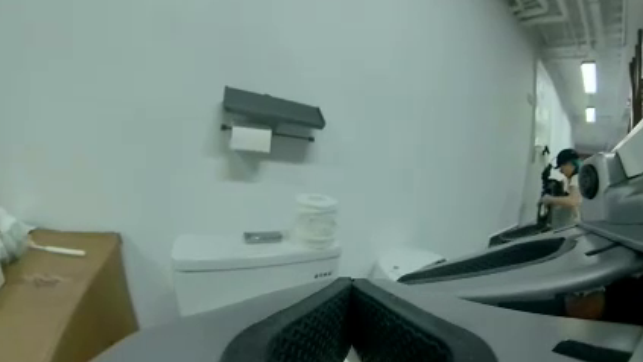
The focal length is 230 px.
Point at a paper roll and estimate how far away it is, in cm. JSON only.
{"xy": [254, 140], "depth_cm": 58.2}
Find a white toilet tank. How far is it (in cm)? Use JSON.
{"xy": [216, 273], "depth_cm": 37.1}
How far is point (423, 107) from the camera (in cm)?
103.2
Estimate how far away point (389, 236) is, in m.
1.005
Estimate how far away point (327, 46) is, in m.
0.730
